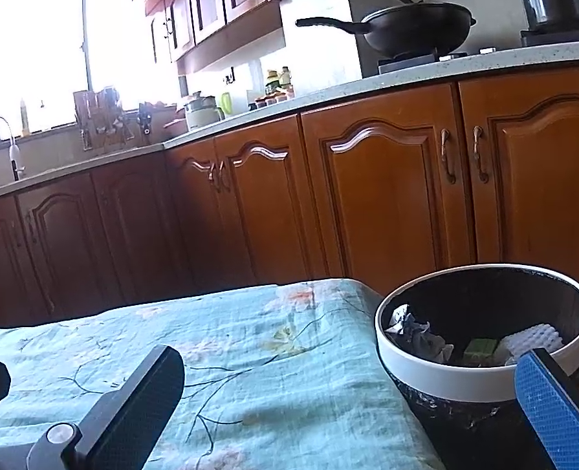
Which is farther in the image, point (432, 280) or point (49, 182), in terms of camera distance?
point (49, 182)

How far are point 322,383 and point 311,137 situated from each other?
791mm

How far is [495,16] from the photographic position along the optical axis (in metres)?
0.984

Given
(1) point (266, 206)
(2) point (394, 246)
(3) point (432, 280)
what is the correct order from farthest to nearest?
1. (1) point (266, 206)
2. (2) point (394, 246)
3. (3) point (432, 280)

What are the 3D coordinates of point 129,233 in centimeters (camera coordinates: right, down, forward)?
(-67.4, -0.5, 158.0)

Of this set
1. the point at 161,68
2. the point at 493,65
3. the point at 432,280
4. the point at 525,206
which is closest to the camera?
the point at 432,280

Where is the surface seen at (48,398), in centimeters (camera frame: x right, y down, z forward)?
(-26.3, 17.0, 34.4)

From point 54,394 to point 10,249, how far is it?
1246 millimetres

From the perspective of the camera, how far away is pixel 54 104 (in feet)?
5.923

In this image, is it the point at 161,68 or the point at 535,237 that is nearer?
the point at 535,237

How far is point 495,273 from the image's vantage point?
1.244ft

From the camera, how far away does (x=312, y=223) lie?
3.595ft

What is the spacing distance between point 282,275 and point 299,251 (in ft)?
0.458

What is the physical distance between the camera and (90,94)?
174.1cm

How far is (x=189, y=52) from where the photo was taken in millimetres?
1896

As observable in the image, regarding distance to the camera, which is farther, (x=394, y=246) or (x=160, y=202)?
(x=160, y=202)

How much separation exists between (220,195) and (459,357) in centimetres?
114.3

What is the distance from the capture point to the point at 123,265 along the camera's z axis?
1570 millimetres

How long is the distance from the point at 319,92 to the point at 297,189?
28.2cm

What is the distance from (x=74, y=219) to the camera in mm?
1437

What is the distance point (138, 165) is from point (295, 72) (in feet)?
2.475

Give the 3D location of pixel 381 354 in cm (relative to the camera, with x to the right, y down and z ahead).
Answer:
(7.2, 9.7, 30.7)

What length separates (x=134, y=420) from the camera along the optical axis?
0.281 ft
